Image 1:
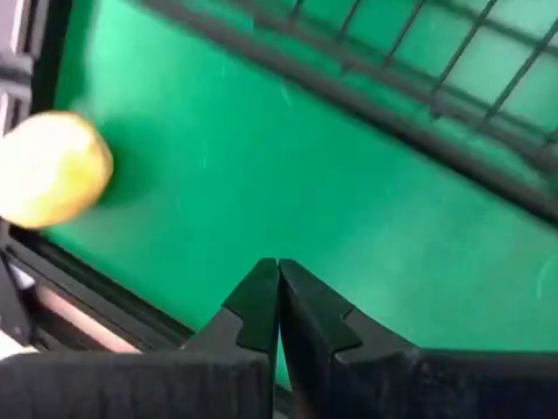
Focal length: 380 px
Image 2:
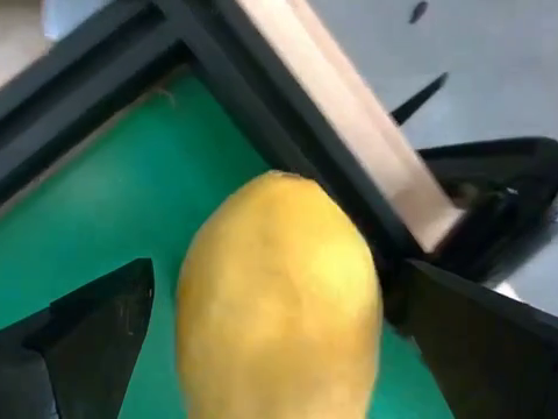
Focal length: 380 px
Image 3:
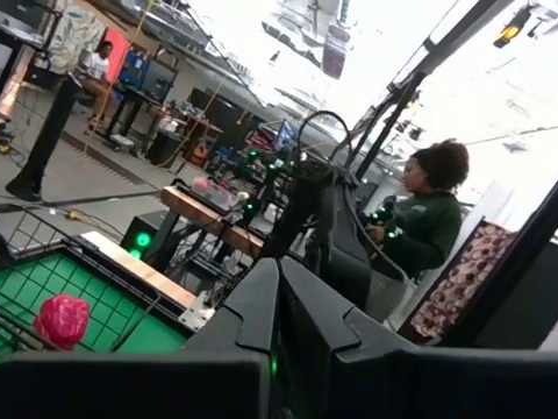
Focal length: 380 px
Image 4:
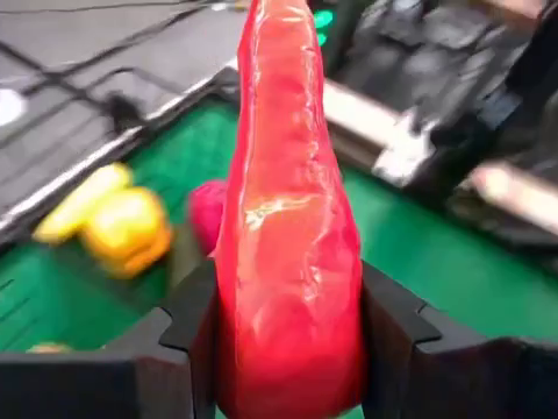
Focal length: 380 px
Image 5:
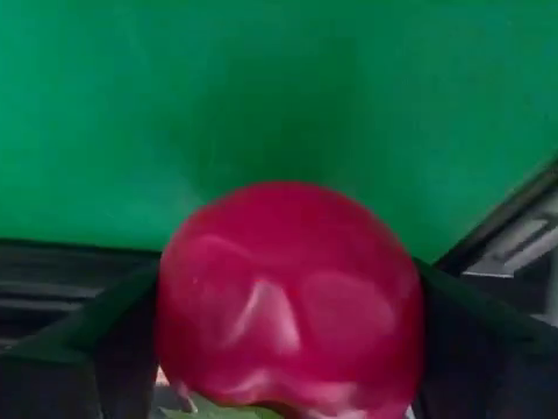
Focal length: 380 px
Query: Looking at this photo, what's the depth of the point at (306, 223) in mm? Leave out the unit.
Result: 82
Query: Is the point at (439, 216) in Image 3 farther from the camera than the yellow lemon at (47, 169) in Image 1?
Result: yes
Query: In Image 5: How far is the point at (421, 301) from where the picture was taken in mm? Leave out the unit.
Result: 88
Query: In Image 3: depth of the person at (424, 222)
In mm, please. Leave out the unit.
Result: 1781
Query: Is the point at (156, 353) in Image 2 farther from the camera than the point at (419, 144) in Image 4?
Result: no
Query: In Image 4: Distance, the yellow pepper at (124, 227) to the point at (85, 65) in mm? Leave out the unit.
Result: 2050
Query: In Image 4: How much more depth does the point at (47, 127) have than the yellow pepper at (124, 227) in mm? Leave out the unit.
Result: 1290
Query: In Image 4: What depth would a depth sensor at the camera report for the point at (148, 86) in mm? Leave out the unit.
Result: 1979
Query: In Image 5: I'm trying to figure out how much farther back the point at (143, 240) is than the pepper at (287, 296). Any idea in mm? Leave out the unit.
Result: 80
